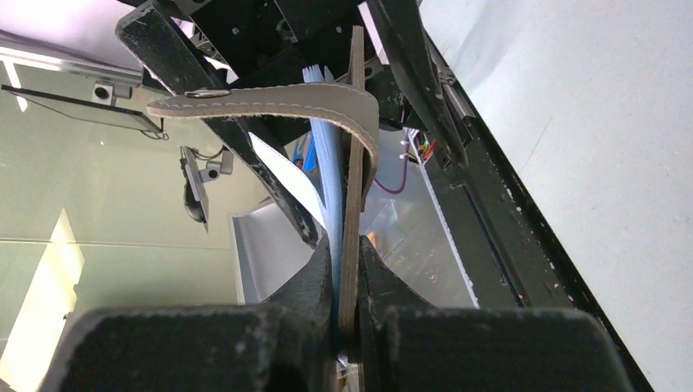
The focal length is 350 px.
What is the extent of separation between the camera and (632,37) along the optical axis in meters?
0.32

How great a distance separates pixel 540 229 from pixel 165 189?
1439 mm

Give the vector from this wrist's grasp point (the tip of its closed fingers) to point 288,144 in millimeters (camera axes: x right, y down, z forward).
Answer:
(-38, -50, 70)

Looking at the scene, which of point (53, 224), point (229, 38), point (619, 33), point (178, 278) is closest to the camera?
point (229, 38)

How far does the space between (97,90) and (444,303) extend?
81.4 cm

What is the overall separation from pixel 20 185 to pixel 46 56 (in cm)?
88.6

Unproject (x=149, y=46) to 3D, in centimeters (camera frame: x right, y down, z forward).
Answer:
(-8.3, -6.3, 14.5)

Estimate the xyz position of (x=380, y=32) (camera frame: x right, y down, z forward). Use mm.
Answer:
(14, -73, 155)

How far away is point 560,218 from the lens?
0.37 m

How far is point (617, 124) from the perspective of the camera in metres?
0.33

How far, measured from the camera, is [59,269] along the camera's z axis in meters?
1.63

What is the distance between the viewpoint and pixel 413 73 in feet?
0.49

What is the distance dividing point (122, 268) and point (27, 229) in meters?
0.41

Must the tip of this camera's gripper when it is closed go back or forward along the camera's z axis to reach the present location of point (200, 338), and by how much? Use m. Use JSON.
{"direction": "back", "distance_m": 0.117}

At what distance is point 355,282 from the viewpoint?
9.1 centimetres

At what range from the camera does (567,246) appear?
36.0cm

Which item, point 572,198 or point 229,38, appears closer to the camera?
point 229,38

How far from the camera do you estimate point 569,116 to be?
0.37m

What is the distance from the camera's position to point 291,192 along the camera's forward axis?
160 mm

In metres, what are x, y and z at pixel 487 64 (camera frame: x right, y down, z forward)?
(0.196, -0.190, 0.497)

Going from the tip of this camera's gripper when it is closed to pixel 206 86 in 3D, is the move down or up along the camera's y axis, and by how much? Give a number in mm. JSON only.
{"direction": "up", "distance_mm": 67}

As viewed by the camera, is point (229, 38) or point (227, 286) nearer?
point (229, 38)

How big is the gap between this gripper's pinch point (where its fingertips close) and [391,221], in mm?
548

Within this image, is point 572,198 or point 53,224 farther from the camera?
point 53,224

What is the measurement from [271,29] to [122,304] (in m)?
2.21

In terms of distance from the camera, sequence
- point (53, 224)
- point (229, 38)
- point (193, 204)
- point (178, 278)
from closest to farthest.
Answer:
point (229, 38), point (193, 204), point (53, 224), point (178, 278)

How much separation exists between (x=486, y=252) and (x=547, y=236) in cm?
8.4
